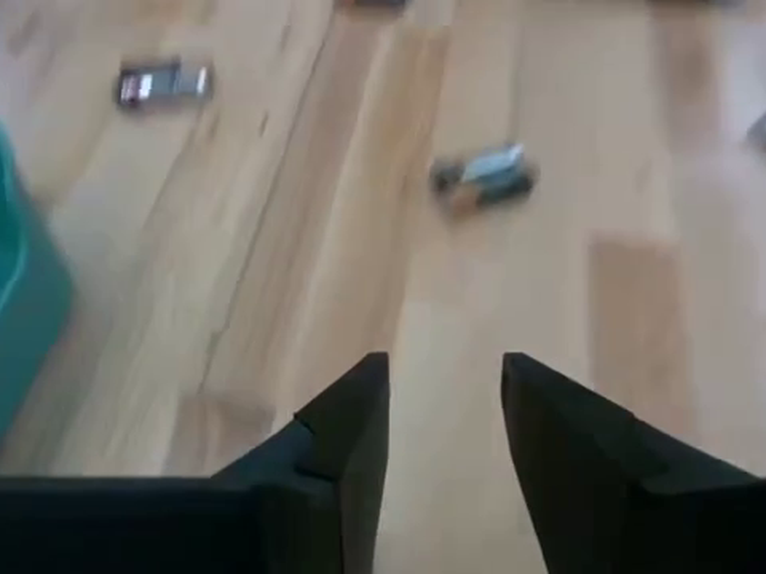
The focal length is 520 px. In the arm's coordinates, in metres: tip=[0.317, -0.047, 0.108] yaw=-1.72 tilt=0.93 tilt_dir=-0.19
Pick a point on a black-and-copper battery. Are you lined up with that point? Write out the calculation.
Black-and-copper battery: pixel (490, 177)
Where the gripper would land, going straight down: (406, 494)
Error right in the picture ~ 0.043 m
Error up in the picture ~ 0.149 m
Picture right, in the arm's axes = (cos(yaw), sin(yaw)) = (cos(-1.72), sin(-1.72)) = (-0.149, -0.989)
Picture up, in the arm's axes = (-sin(yaw), cos(yaw)) = (0.989, -0.149)
Move = error right * picture right + error up * picture up = 0.043 * (-0.149, -0.989) + 0.149 * (0.989, -0.149) = (0.141, -0.065) m
Target = tip + move = (0.317, -0.047) + (0.141, -0.065) = (0.458, -0.112) m
Length of the move = sqrt(0.141**2 + (-0.065)**2) = 0.155 m
Lined up (within 0.02 m)? 0.155 >= 0.02, so no
